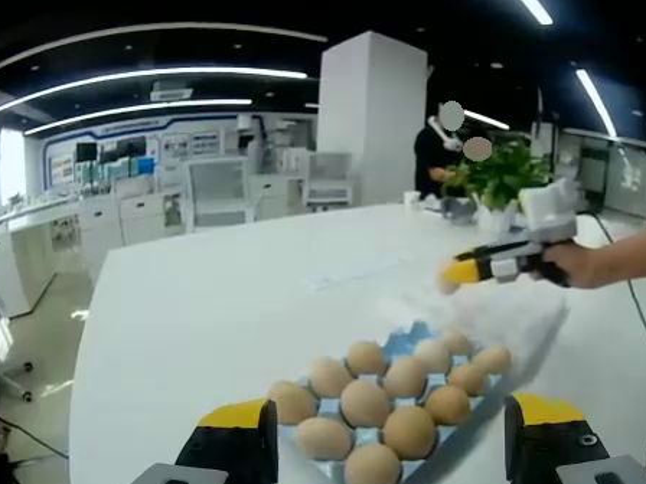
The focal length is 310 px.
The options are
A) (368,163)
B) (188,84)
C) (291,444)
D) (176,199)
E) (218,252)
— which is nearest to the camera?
(291,444)

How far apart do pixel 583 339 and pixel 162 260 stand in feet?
3.06

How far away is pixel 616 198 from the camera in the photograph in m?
3.77

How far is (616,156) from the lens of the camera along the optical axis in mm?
3617

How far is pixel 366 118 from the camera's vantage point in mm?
3346

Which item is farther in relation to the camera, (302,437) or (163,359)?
(163,359)

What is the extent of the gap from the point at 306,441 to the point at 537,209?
1.126ft

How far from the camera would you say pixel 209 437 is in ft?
0.25

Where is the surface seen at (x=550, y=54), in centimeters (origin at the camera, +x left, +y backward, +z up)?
(-286.5, -270.1, 267.1)

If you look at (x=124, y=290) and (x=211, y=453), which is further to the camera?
(x=124, y=290)

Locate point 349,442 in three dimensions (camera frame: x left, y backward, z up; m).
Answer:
(-0.014, -0.203, -0.157)

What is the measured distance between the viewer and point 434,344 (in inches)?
11.71

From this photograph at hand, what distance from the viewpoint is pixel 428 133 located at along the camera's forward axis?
1737mm

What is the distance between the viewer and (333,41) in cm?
367.6

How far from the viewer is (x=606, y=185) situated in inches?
154.30

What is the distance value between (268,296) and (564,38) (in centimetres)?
423.1

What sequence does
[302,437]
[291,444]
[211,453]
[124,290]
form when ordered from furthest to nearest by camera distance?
1. [124,290]
2. [291,444]
3. [302,437]
4. [211,453]

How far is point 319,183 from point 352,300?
8.310 ft

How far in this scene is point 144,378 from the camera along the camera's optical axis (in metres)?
0.32

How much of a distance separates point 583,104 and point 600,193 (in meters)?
1.83

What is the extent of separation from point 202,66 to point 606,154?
7.47m

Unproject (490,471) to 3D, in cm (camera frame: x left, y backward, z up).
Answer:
(-13.2, -17.6, -19.8)

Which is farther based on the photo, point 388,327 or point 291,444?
point 388,327
